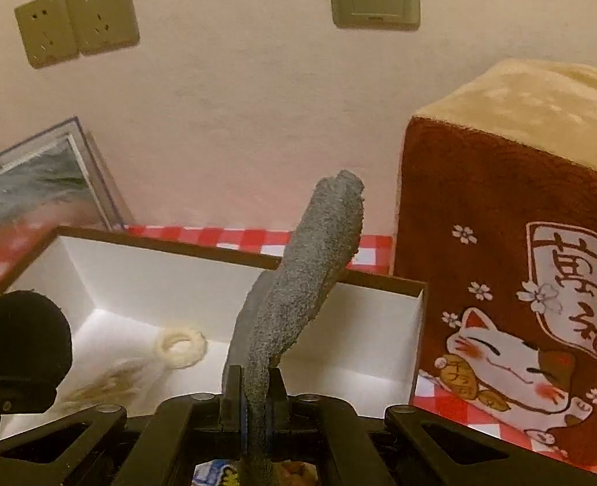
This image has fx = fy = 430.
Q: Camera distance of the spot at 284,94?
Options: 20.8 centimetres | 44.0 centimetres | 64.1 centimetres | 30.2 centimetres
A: 44.0 centimetres
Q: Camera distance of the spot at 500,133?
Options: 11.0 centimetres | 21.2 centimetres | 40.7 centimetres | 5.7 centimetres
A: 21.2 centimetres
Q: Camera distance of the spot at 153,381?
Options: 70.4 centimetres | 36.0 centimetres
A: 36.0 centimetres
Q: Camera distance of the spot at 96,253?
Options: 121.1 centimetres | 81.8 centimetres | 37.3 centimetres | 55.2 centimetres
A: 37.3 centimetres
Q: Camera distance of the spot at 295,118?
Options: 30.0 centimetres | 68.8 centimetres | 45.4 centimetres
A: 45.4 centimetres
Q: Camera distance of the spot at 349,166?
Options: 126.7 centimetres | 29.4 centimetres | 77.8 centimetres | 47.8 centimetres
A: 47.8 centimetres
